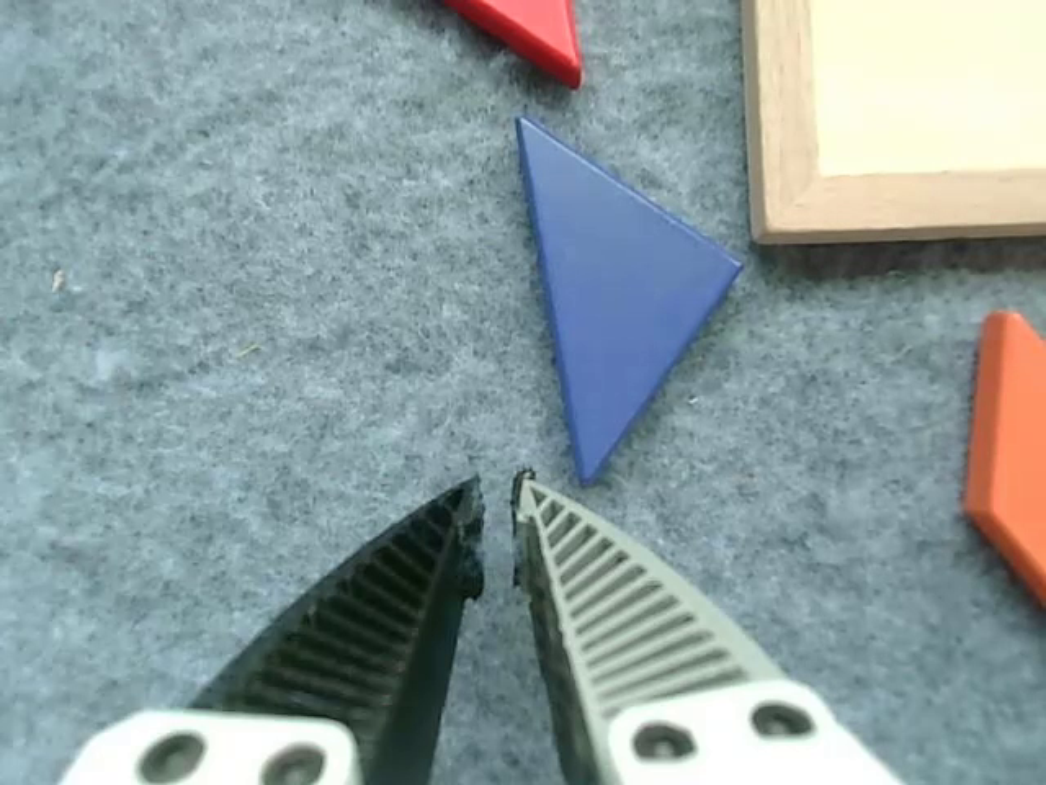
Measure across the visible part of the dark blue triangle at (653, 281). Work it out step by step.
Physical span ~ 3.3 cm
Endpoints: (546, 301), (740, 266)
Apparent span = sqrt((740 - 546)**2 + (301 - 266)**2) = 197 px
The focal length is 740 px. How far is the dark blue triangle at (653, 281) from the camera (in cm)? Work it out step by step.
Depth = focal length * physical span / apparent span = 740 * 3.3 / 197 = 12.4 cm
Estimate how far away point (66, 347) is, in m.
0.139
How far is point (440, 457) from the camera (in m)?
0.134
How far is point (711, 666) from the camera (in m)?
0.083
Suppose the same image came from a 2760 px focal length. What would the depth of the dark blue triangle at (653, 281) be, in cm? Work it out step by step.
Depth = focal length * physical span / apparent span = 2760 * 3.3 / 197 = 46.2 cm
